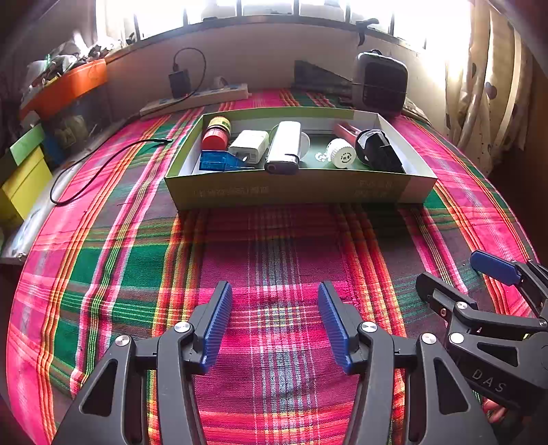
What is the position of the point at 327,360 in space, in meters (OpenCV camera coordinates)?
(0.030, 0.071, 0.099)

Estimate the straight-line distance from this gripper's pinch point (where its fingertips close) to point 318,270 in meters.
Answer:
0.032

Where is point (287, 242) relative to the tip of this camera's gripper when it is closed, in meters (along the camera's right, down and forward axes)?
(0.010, -0.027, 0.020)

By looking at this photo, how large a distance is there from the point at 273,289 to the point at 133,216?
0.150m

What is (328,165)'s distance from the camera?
0.691ft

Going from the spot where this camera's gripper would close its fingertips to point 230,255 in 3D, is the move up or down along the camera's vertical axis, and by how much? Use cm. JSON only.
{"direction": "up", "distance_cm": 1.9}

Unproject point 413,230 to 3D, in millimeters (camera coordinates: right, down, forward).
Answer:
(123, -2, 157)

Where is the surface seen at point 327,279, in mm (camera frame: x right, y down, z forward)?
(35, 31, 132)

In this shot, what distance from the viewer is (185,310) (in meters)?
0.119

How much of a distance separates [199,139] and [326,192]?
0.167 metres

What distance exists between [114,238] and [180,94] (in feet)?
1.294

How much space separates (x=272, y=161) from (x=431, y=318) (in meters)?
0.157

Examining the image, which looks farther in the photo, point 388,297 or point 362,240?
point 362,240

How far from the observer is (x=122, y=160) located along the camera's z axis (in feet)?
0.816

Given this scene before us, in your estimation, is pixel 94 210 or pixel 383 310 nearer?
pixel 383 310

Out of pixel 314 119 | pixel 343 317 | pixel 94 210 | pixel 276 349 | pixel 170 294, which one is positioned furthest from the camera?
pixel 314 119

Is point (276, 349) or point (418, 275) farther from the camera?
point (418, 275)

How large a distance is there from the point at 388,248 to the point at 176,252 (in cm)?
16.2

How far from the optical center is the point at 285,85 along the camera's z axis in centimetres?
46.2

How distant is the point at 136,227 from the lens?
0.162 m

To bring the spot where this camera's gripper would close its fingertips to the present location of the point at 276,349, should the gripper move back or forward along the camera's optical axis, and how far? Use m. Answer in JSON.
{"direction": "back", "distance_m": 0.026}

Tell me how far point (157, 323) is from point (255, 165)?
6.68 inches

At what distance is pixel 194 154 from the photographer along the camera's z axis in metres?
0.210

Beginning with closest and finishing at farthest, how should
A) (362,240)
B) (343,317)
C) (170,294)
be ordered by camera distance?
(343,317)
(170,294)
(362,240)

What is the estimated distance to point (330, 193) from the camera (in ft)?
0.544

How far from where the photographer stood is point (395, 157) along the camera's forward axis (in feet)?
0.554

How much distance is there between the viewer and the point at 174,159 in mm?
162
